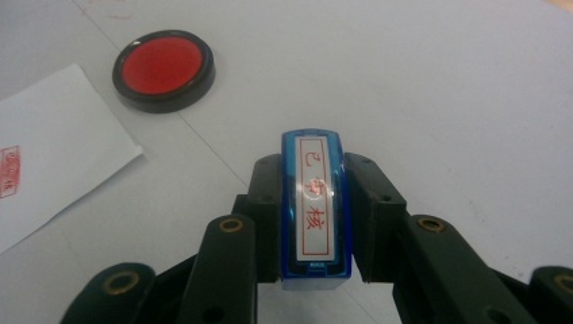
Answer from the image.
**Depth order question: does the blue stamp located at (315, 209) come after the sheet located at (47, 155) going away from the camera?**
no

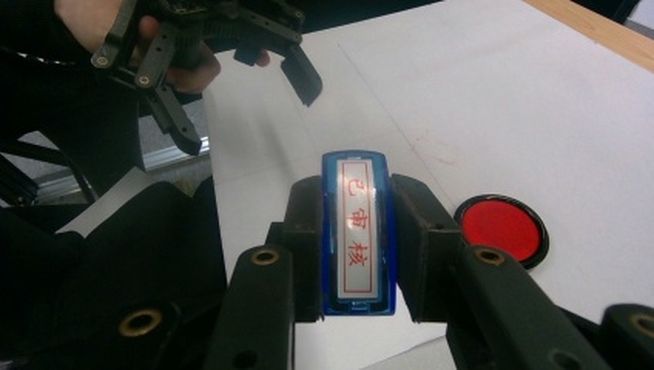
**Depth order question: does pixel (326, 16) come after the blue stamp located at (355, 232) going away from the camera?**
yes

